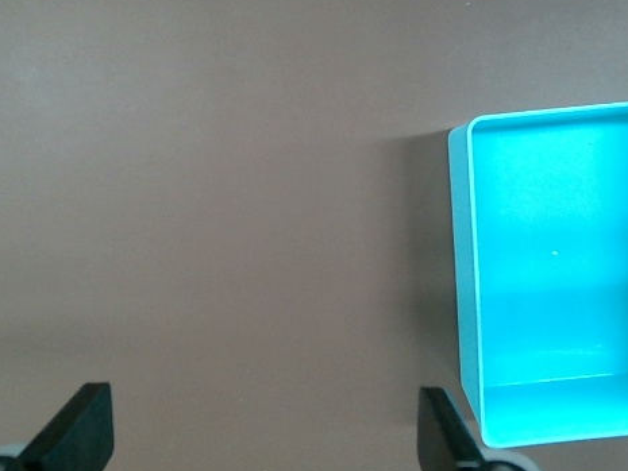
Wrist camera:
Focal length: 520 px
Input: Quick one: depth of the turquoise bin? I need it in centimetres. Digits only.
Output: 54.4
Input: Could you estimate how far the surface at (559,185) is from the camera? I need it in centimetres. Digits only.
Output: 57.3
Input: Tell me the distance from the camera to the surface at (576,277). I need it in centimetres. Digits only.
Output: 59.1
